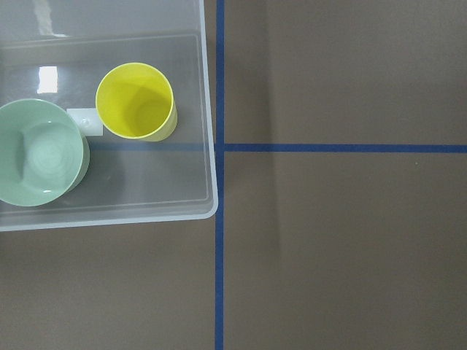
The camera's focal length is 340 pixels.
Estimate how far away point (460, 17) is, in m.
0.414
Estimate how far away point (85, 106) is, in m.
0.406
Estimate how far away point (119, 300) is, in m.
0.396
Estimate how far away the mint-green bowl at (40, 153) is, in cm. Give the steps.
True span ≈ 11.4 cm
Opposite edges: (44, 100), (44, 203)
Span in the image = 203 − 100 = 103 px
Distance from the camera = focal length × true span / span in the image = 340 × 11.4 / 103 = 37.6 cm
